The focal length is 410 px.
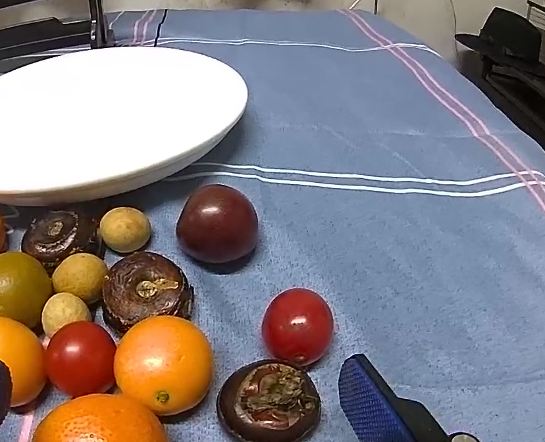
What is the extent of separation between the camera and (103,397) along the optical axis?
0.110 m

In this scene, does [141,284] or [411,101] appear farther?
[411,101]

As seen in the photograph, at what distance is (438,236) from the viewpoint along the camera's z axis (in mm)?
241

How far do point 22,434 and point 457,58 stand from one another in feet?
4.760

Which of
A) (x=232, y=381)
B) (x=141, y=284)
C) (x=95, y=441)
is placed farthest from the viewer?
(x=141, y=284)

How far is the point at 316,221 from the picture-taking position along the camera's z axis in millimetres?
239

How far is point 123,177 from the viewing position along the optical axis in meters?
0.199

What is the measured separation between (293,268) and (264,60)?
0.319 meters

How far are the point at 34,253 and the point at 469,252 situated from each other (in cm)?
24.9

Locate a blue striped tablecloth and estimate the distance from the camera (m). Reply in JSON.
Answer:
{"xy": [405, 258], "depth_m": 0.224}

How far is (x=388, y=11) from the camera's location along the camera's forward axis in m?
1.091

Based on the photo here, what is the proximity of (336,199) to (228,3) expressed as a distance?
3.244 ft

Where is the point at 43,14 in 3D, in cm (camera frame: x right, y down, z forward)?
(-61.6, -61.9, 92.2)

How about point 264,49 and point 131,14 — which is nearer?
point 264,49

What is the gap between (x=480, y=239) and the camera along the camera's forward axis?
242 mm

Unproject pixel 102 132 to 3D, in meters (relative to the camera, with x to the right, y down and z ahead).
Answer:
(-0.131, -0.072, 0.294)

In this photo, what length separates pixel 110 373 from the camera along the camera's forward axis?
5.30 inches

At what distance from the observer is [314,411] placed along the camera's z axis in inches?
5.40
